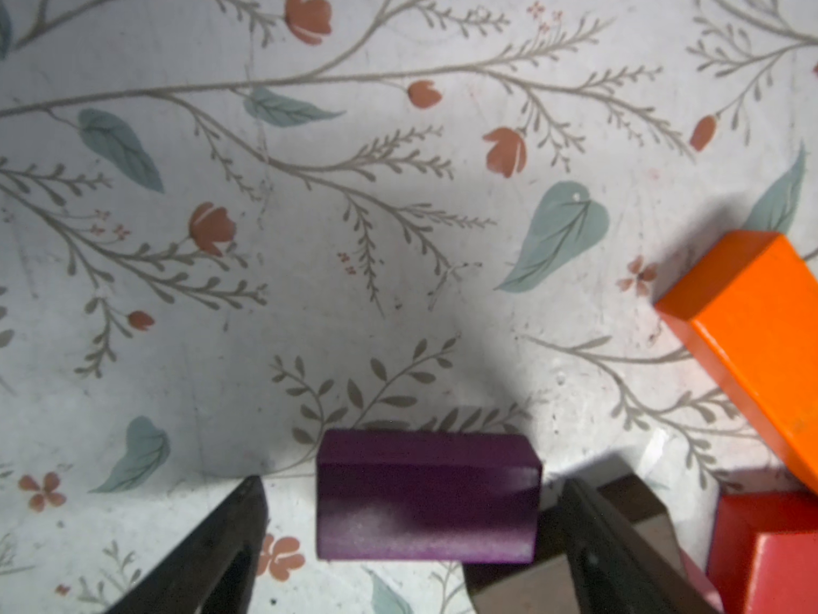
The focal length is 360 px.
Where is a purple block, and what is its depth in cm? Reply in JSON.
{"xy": [425, 498], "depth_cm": 9.4}
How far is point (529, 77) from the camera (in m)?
0.09
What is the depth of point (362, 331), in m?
0.10
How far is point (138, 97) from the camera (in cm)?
8.6
